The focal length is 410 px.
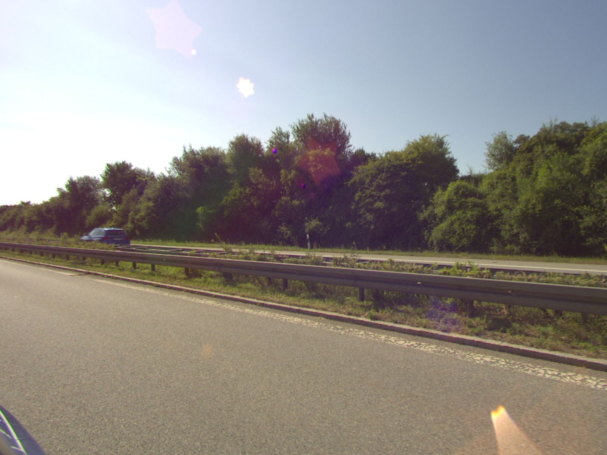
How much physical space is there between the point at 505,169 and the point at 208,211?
25928 millimetres

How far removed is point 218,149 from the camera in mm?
43486

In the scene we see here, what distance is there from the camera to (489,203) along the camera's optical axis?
21116 mm

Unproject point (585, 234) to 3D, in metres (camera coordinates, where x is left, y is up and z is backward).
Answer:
(-12.49, -0.28, -17.38)

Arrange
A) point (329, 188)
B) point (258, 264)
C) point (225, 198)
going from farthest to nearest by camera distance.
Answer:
1. point (225, 198)
2. point (329, 188)
3. point (258, 264)

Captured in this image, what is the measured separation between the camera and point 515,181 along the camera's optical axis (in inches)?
801

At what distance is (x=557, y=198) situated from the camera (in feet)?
59.0

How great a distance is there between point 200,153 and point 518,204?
32455mm

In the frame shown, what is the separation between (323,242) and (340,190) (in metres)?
5.22

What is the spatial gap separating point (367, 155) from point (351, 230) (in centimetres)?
774

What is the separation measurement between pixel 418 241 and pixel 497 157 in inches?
289

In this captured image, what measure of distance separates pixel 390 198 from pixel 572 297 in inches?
886

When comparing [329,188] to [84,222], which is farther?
[84,222]

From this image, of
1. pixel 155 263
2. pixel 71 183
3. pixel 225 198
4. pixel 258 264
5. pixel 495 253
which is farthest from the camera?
pixel 71 183

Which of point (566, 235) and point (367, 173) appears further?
point (367, 173)

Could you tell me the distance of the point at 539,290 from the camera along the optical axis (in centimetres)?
485

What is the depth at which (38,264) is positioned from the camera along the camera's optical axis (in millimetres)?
18079

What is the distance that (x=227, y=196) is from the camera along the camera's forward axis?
37902mm

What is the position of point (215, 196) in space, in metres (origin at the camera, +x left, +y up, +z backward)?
(8.68, 3.03, -41.38)

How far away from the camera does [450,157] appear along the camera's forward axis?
2750 centimetres

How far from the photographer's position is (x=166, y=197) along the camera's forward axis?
152 feet

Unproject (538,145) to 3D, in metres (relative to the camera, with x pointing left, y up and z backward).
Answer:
(-13.07, 4.45, -21.89)

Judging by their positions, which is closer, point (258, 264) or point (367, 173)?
point (258, 264)
